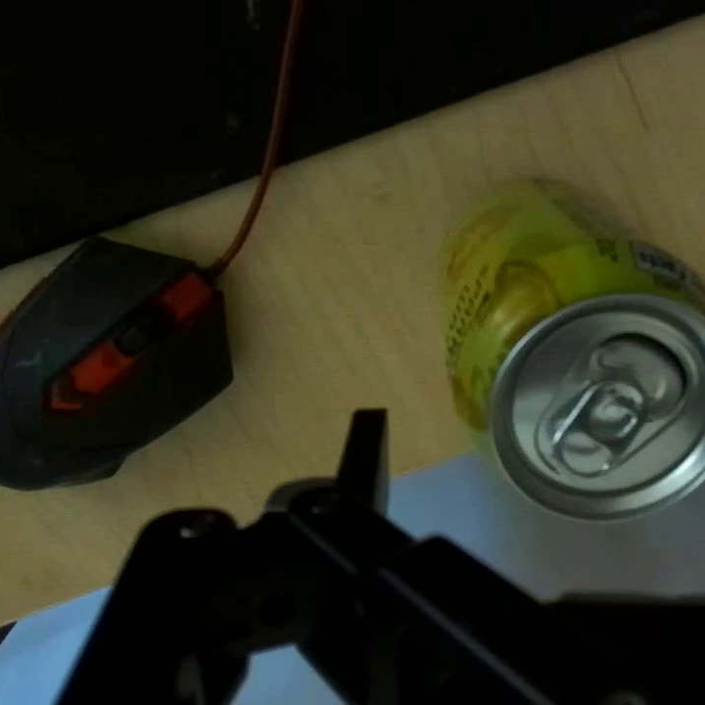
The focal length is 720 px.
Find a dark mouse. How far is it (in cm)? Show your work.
Pixel: (101, 360)
Edge pixels: (24, 298), (148, 441)
Size in the image = sqrt((148 - 24)^2 + (441 - 298)^2) = 189 px
True size: about 6.0 cm
Distance from the camera = focal length * true size / size in the image = 720 * 6.0 / 189 = 22.9 cm
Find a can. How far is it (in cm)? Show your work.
Pixel: (593, 368)
Edge pixels: (487, 460), (666, 253)
Size in the image = sqrt((666 - 487)^2 + (460 - 253)^2) = 274 px
True size: about 5.7 cm
Distance from the camera = focal length * true size / size in the image = 720 * 5.7 / 274 = 15.0 cm
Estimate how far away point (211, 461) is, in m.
0.281
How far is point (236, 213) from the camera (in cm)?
24.5
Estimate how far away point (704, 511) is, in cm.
64.5
